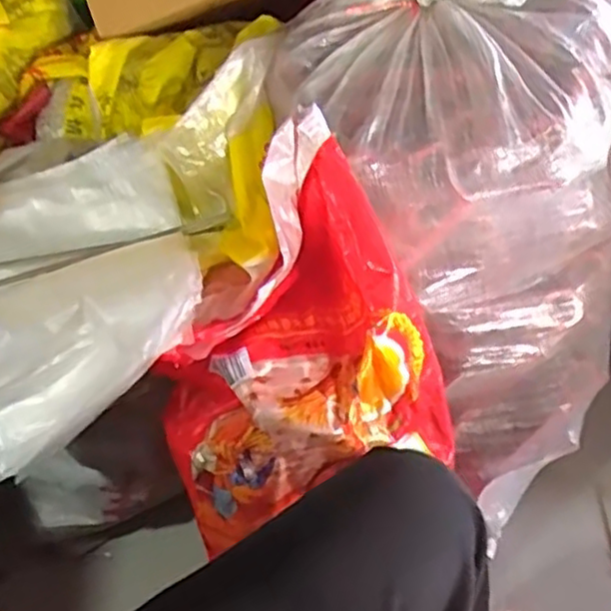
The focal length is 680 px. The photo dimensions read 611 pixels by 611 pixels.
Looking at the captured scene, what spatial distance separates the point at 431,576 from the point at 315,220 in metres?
0.389

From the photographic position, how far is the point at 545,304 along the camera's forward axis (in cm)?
82.2

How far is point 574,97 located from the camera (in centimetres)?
69.6

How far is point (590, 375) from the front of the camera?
90.5 centimetres

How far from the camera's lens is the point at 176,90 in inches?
36.21

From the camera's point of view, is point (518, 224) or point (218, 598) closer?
point (218, 598)

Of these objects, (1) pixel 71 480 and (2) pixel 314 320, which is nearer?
(2) pixel 314 320

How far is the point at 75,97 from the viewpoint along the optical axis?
1.016 metres

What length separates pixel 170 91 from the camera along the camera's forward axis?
3.008ft

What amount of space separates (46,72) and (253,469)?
724mm

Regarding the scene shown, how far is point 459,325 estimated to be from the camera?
0.828m

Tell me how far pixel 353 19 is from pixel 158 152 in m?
0.288

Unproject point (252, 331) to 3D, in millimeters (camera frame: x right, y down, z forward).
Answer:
(-55, 27, 704)

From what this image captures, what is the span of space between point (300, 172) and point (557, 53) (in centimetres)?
30.1

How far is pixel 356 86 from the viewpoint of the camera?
0.726 m

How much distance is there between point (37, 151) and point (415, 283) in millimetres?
588

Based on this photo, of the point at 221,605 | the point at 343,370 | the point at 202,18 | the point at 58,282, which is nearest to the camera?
the point at 221,605

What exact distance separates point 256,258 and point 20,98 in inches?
22.77

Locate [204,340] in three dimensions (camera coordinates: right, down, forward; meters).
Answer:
(-0.100, 0.035, 0.675)

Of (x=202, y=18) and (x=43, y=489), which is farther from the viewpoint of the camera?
(x=202, y=18)

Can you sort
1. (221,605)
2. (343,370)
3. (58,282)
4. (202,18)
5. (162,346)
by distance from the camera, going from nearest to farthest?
(221,605)
(162,346)
(343,370)
(58,282)
(202,18)

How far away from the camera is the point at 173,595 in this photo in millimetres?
467

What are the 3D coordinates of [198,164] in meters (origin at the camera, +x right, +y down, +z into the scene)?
(-0.135, -0.178, 0.852)
